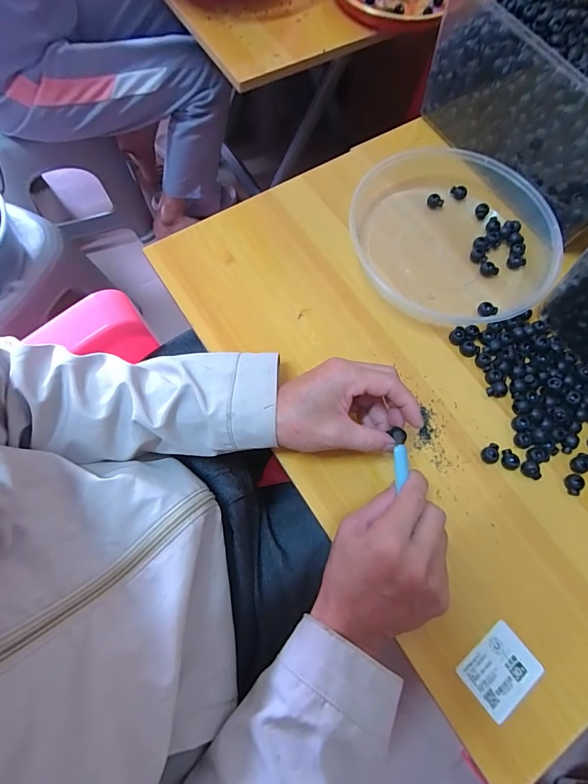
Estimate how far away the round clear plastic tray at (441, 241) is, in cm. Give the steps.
Edge pixels: (351, 236), (562, 236)
Actual size ≈ 24.5 cm
Apparent size = 562 - 351 = 211 px
Focal length ≈ 390 px
Distance from the camera = focal length * actual size / apparent size = 390 * 24.5 / 211 = 45.3 cm
